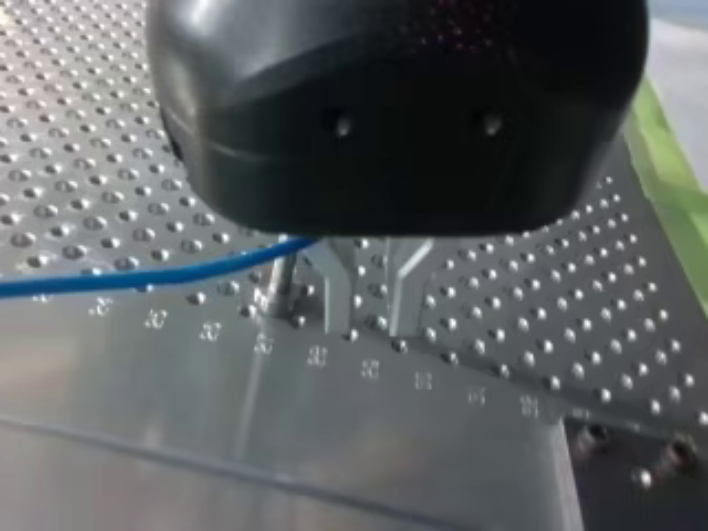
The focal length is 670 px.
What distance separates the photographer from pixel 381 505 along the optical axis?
0.661 ft

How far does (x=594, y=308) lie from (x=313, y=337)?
13.4cm

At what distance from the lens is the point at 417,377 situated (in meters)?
0.247

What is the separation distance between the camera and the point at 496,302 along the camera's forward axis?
0.294 metres

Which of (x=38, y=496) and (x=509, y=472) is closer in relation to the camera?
(x=38, y=496)

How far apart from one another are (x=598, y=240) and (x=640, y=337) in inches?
2.80

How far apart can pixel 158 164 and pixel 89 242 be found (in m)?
0.066

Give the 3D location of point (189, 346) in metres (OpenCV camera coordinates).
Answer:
(-0.058, 0.028, 0.232)

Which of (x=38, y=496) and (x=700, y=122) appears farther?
(x=700, y=122)

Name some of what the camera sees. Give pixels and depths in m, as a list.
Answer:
- upright post [284,277]: 0.250 m

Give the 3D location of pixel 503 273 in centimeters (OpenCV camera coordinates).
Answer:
(6.8, 0.4, 31.0)

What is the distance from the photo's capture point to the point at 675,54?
0.665 metres

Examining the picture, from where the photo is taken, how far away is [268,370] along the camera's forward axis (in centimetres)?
23.2

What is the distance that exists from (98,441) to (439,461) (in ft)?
0.351

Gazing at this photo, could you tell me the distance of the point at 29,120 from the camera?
0.319 m

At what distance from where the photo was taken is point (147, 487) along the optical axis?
0.614 ft

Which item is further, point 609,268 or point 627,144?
point 627,144

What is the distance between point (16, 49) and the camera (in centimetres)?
37.0
